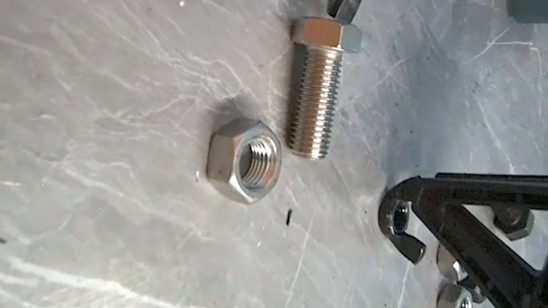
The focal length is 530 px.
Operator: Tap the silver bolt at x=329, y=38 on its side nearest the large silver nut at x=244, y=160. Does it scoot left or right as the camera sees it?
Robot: Right.
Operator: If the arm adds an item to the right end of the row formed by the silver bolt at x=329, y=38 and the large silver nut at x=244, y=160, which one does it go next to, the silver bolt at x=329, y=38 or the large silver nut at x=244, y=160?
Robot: The silver bolt.
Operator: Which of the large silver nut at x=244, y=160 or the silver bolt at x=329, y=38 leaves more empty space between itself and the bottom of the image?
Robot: The silver bolt.
